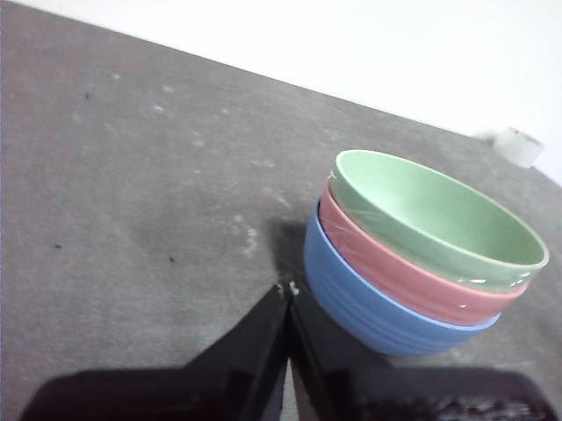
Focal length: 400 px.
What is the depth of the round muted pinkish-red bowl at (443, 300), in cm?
24.6
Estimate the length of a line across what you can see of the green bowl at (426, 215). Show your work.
True size ≈ 13.4 cm
Opposite edges: (333, 170), (537, 272)
Size in pixels = sqrt((537 - 333)^2 + (272 - 170)^2) = 228 px
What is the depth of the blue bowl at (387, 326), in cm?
26.5
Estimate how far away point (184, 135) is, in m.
0.462
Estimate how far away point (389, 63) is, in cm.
85.2
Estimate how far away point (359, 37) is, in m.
0.797
